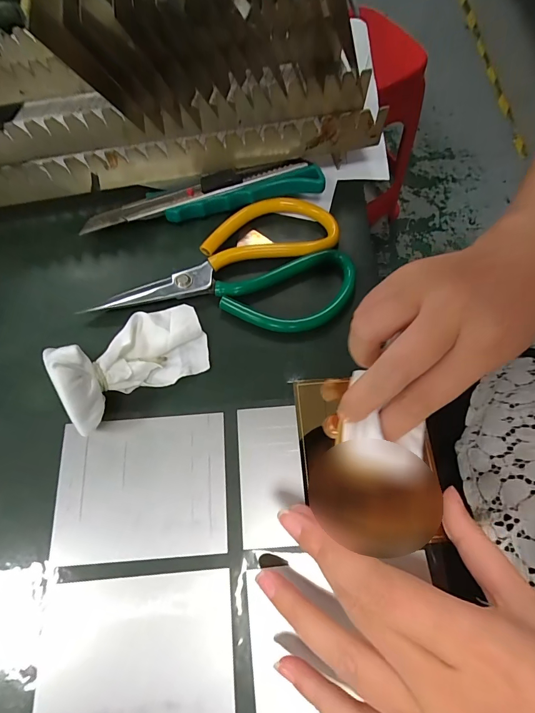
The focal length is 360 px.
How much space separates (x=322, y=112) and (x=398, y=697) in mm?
361

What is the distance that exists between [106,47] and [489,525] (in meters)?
0.414

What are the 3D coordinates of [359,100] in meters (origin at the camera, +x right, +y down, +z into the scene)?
(0.072, -0.200, 0.282)

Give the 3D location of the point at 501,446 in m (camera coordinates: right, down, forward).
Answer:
(0.195, 0.075, 0.302)

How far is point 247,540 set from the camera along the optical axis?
0.206 metres

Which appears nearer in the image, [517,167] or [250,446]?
[250,446]

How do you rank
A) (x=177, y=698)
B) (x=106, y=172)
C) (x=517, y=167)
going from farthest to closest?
(x=517, y=167), (x=106, y=172), (x=177, y=698)

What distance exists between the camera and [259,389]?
0.783ft

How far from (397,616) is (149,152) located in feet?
0.977

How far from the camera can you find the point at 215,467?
224 millimetres

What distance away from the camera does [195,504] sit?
217 millimetres

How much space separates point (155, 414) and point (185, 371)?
3.4 cm

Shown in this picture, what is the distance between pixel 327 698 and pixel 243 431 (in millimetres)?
131

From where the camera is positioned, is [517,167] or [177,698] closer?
[177,698]

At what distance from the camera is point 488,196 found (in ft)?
3.855

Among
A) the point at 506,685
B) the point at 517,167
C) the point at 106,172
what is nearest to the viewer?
the point at 506,685

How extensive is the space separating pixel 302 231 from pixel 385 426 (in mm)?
168

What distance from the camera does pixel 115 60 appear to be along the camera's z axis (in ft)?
0.723

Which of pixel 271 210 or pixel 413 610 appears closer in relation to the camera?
pixel 413 610

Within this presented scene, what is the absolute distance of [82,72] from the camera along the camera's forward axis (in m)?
0.220

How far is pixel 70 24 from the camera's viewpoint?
19.8 cm

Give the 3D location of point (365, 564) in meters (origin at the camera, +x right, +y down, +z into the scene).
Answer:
(0.041, 0.086, 0.149)

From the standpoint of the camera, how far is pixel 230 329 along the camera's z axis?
25.1cm
